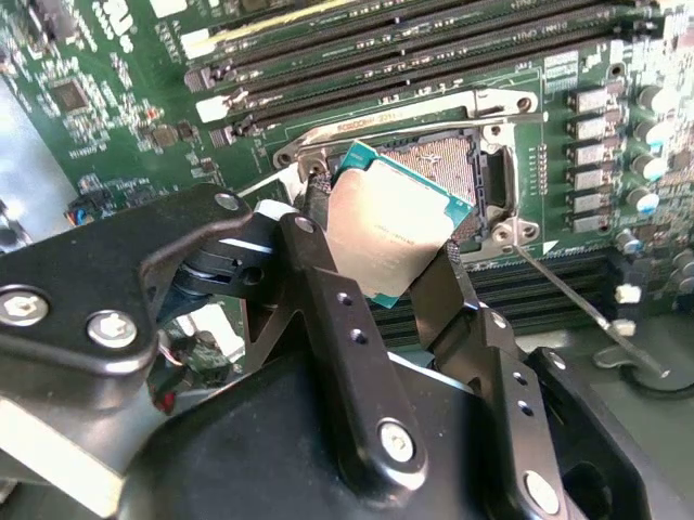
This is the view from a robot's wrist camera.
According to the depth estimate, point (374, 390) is 0.068 metres from the camera.
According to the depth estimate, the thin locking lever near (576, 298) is 0.158 metres from the camera.
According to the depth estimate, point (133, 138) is 0.174 metres from the camera.
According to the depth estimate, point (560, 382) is 0.107 metres from the camera.
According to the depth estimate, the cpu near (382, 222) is 0.145 metres from the camera.
